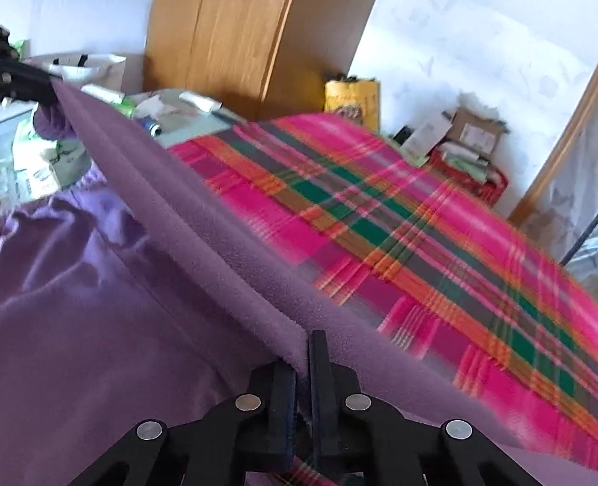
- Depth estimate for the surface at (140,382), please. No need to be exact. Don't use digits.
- one hundred fifty millimetres
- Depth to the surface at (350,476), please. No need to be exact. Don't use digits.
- one hundred forty-six millimetres
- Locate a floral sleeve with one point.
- no floral sleeve in view
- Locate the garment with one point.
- (75,314)
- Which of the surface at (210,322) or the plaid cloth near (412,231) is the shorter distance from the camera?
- the surface at (210,322)
